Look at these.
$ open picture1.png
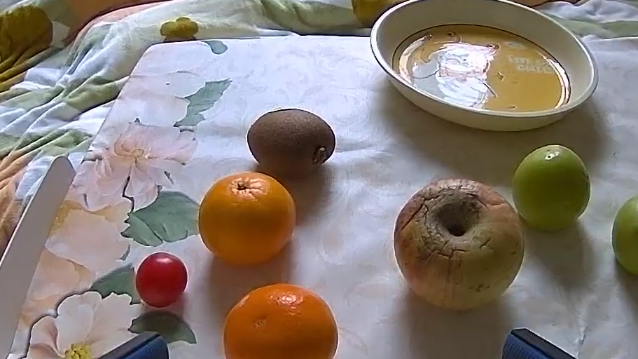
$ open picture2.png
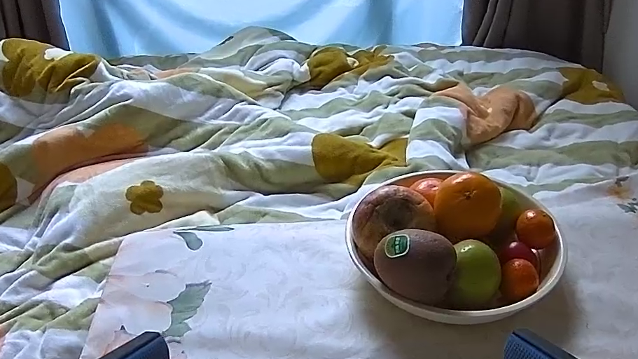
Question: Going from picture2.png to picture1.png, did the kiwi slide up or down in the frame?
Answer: up

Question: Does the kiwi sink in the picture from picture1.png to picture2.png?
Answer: yes

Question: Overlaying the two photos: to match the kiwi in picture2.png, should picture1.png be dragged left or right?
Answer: right

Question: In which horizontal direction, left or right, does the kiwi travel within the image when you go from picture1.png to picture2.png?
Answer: right

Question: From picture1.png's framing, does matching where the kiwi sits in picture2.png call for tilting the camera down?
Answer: no

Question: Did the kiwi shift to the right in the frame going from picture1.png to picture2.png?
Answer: yes

